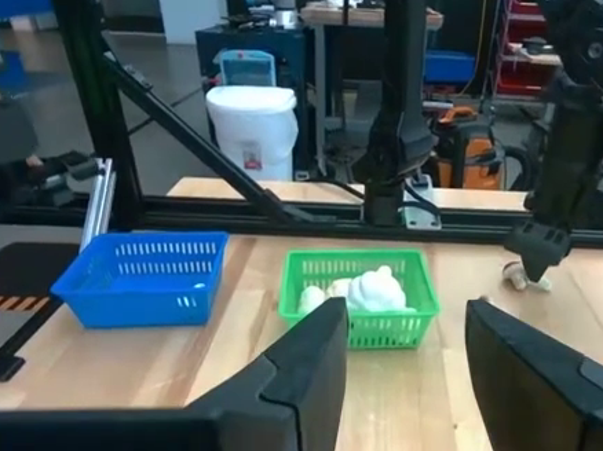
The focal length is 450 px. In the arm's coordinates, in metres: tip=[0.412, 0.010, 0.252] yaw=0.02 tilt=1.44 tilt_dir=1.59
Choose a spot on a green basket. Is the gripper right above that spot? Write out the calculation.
Green basket: pixel (387, 329)
Going straight down, the gripper lands: below the picture
Offset right in the picture ≈ 0.011 m
Offset up in the picture ≈ 0.253 m
Picture right, in the arm's axes = (cos(yaw), sin(yaw)) = (cos(0.02), sin(0.02)) = (1.000, 0.020)
Picture up, in the arm's axes = (-sin(yaw), cos(yaw)) = (-0.020, 1.000)
Move = offset right × picture right + offset up × picture up = 0.011 × (1.000, 0.020) + 0.253 × (-0.020, 1.000) = (0.006, 0.253) m
New position = tip + move = (0.412, 0.010) + (0.006, 0.253) = (0.418, 0.263) m
Length of the move = √(0.006² + 0.253²) = 0.253 m
Lined up (within 0.02 m)? 0.253 ≥ 0.02, so no
